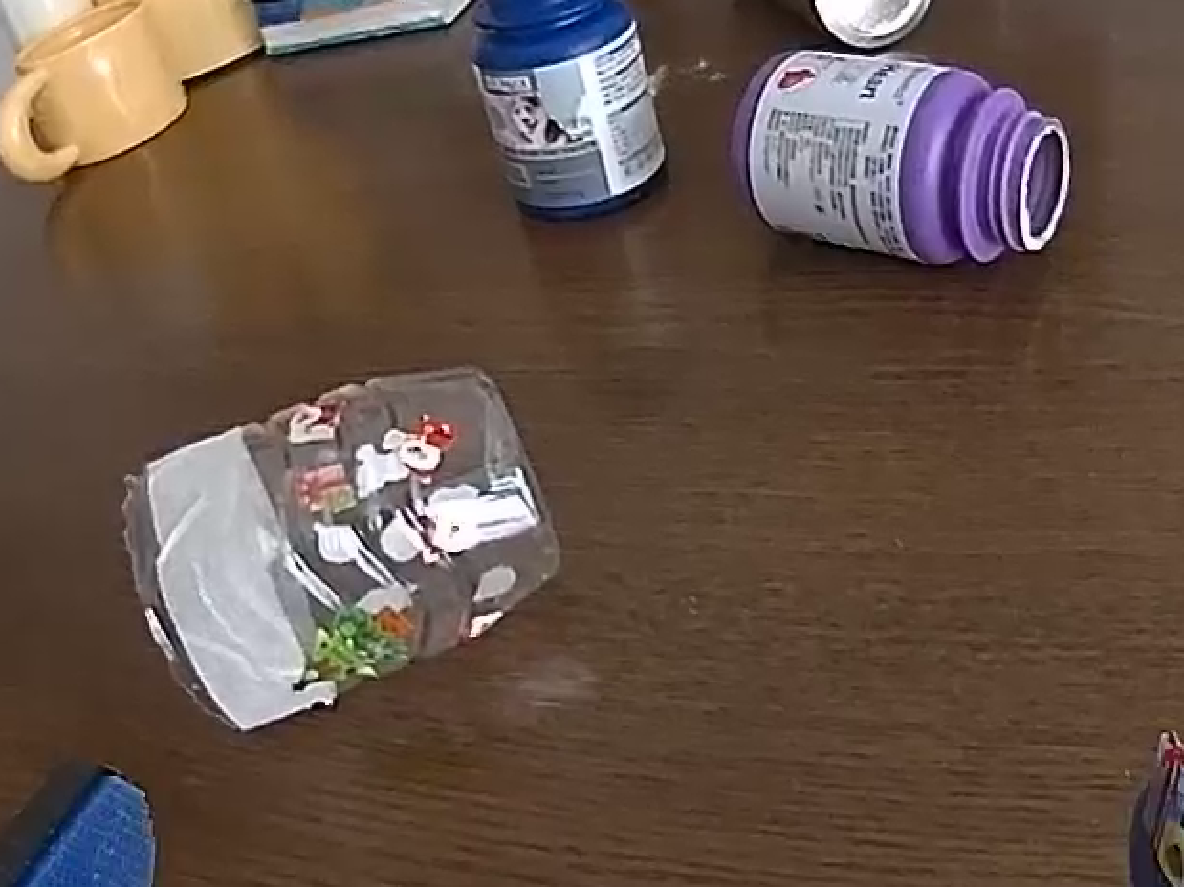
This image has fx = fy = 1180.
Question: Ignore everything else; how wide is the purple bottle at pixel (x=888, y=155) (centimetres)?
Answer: I'd estimate 6.0 centimetres.

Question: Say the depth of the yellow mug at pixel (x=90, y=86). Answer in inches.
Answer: Close to 24.4 inches.

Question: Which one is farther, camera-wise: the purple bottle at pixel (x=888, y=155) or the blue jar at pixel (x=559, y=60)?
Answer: The blue jar.

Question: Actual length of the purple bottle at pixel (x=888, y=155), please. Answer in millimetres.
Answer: Maybe 108 millimetres.

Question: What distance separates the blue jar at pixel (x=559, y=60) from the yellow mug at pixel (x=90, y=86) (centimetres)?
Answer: The distance is about 37.2 centimetres.

